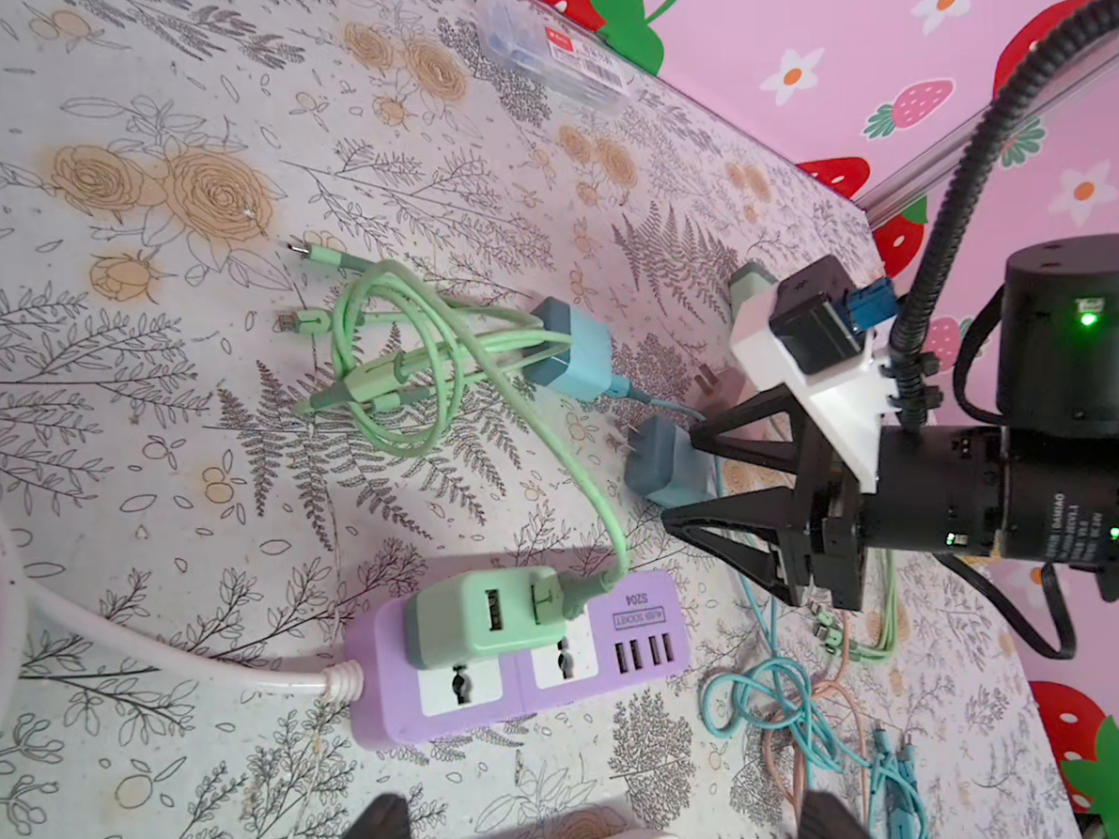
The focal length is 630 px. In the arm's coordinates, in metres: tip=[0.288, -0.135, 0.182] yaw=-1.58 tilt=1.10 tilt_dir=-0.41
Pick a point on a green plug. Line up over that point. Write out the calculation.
Green plug: at (487, 609)
Going straight down, the gripper lands at: (290, 834)
Gap right in the image ≈ 0.027 m
Gap up in the image ≈ 0.059 m
Image right, in the arm's axes = (cos(yaw), sin(yaw)) = (cos(-1.58), sin(-1.58)) = (-0.009, -1.000)
Image up, in the arm's axes = (-sin(yaw), cos(yaw)) = (1.000, -0.009)
Move = gap right × image right + gap up × image up = 0.027 × (-0.009, -1.000) + 0.059 × (1.000, -0.009) = (0.059, -0.028) m
Goal = tip + move = (0.288, -0.135) + (0.059, -0.028) = (0.347, -0.163) m
Length of the move = √(0.059² + (-0.028)²) = 0.065 m
Lined up before moving (within 0.02 m)? 0.065 ≥ 0.02, so no
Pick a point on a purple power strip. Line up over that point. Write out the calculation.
Purple power strip: at (388, 703)
Going straight down, the gripper lands at: (290, 834)
Gap right in the image ≈ 0.017 m
Gap up in the image ≈ 0.037 m
Image right, in the arm's axes = (cos(yaw), sin(yaw)) = (cos(-1.58), sin(-1.58)) = (-0.009, -1.000)
Image up, in the arm's axes = (-sin(yaw), cos(yaw)) = (1.000, -0.009)
Move = gap right × image right + gap up × image up = 0.017 × (-0.009, -1.000) + 0.037 × (1.000, -0.009) = (0.037, -0.017) m
Goal = tip + move = (0.288, -0.135) + (0.037, -0.017) = (0.325, -0.152) m
Length of the move = √(0.037² + (-0.017)²) = 0.041 m
Lined up before moving (within 0.02 m)? 0.041 ≥ 0.02, so no
